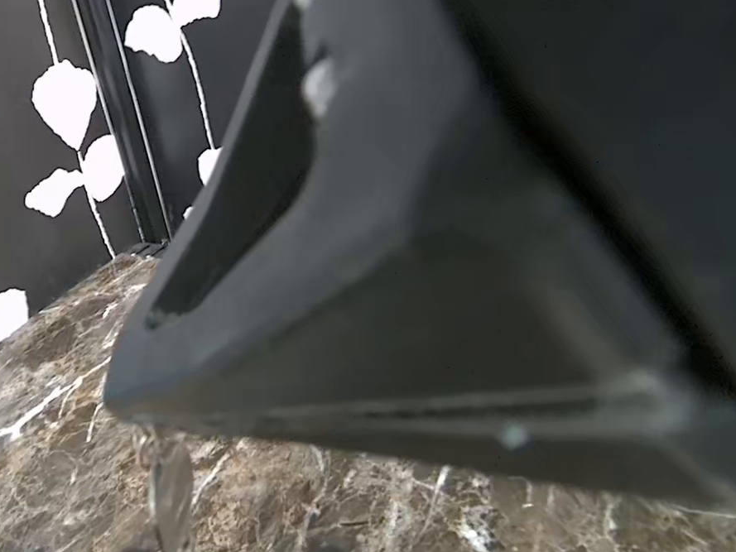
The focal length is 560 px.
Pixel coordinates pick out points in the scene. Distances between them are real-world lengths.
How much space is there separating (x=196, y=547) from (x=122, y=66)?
1.910 feet

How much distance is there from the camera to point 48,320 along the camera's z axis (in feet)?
1.87

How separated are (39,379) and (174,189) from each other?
13.63 inches

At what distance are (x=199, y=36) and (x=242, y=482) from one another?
18.79 inches

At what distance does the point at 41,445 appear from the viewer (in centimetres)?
40.2

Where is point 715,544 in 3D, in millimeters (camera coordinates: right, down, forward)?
(161, 121, 327)

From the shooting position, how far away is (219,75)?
0.63 meters

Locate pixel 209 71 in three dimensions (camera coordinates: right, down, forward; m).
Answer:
(-0.191, -0.230, 0.634)

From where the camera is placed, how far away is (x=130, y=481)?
1.213ft

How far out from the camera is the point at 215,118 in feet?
2.18

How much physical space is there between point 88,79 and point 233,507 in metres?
0.56

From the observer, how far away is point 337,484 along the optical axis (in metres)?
0.36

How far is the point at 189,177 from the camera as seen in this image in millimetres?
725

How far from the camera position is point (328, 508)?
0.35 m

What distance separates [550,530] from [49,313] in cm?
53.0

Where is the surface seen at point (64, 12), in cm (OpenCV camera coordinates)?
(-37.4, -30.8, 61.4)

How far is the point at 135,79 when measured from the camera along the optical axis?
68.1 centimetres
